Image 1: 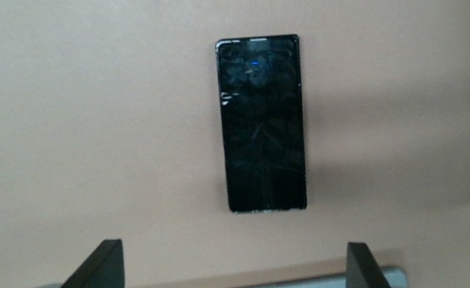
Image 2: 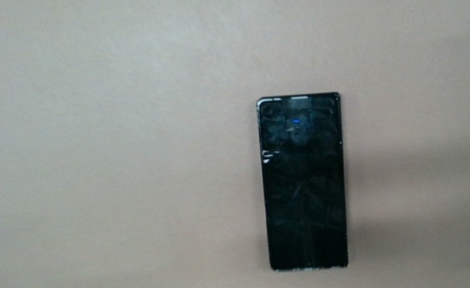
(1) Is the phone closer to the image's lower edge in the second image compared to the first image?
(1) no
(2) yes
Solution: 2
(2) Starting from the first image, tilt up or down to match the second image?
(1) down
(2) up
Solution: 2
